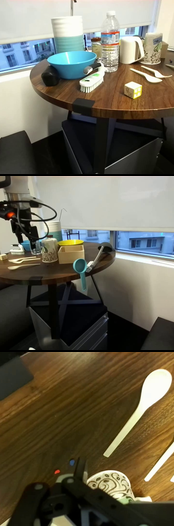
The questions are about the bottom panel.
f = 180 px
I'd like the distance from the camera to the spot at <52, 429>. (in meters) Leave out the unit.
0.247
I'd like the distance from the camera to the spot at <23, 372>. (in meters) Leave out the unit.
0.213
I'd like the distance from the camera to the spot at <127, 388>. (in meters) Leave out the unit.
0.238
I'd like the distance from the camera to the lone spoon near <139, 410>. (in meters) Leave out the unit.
0.253
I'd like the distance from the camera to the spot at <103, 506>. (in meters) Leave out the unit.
0.083
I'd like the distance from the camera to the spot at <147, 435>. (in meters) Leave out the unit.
0.273
